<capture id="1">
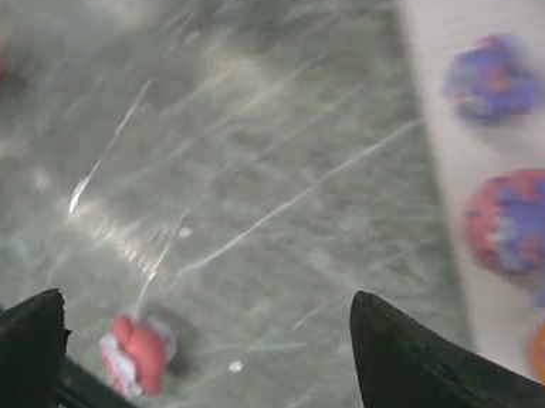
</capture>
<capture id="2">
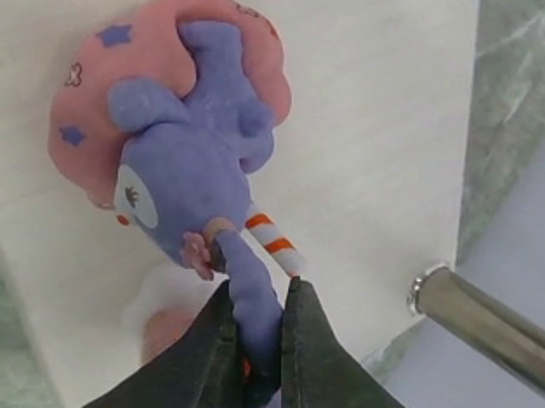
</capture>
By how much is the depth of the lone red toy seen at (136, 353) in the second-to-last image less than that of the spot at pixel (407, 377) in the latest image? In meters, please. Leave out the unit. 0.155
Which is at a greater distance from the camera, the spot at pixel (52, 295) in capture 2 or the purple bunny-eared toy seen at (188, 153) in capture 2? spot at pixel (52, 295) in capture 2
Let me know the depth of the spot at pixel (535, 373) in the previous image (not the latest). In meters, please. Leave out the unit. 0.296
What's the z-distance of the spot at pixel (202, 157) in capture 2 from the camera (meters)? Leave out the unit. 0.140
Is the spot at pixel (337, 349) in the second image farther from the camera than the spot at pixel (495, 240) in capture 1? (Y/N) N.
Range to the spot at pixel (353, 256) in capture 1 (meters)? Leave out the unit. 0.404
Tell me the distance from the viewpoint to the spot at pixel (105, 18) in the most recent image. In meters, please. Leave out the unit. 0.178
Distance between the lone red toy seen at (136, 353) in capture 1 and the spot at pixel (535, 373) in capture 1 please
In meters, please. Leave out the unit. 0.236
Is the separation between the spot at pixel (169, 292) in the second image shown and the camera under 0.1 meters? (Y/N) N.
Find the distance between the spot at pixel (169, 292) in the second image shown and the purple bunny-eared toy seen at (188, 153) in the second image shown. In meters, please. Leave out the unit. 0.103
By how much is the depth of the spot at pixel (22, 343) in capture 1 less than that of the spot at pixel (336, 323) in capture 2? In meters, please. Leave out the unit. 0.189
